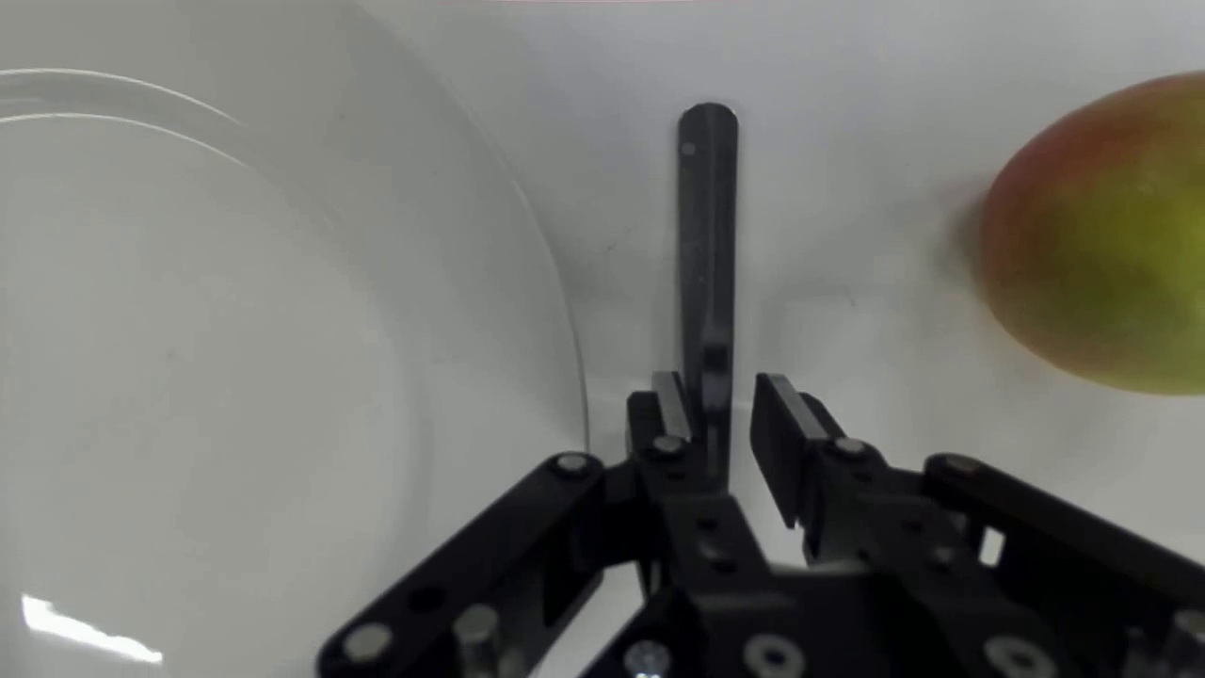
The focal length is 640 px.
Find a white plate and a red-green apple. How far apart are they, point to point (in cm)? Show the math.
White plate: at (290, 382), depth ≈ 17.0 cm
Red-green apple: at (1094, 210), depth ≈ 13.0 cm
Gap in the image plane ≈ 18.5 cm
Depth gap = 17.0 − 13.0 = 4.0 cm
Total distance = √(gap in the image plane² + depth gap²) = √(18.5² + 4.0²) = 18.9 cm
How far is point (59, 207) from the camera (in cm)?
16.5
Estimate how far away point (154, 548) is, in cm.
17.3
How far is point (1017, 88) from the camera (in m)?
0.18
